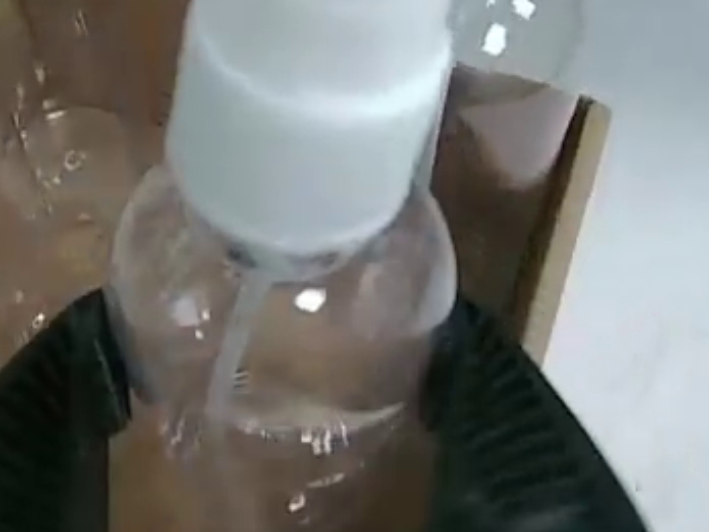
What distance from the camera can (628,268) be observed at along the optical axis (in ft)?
0.83

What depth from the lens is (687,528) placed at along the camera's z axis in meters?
0.21

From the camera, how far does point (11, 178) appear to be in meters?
0.24

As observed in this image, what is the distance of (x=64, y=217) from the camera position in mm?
244

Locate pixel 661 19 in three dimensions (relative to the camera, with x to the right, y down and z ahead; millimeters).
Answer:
(99, -80, 309)

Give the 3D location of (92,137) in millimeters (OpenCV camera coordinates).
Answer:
(-74, -36, 256)

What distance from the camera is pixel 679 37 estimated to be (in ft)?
1.00

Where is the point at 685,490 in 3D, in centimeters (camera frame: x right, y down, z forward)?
(7.2, 4.8, 21.9)

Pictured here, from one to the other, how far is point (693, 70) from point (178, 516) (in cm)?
20.5

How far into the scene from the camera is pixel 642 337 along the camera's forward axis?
241 mm

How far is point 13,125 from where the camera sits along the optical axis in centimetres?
24.4

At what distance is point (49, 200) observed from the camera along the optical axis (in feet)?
0.81

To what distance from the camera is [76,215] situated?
0.804ft
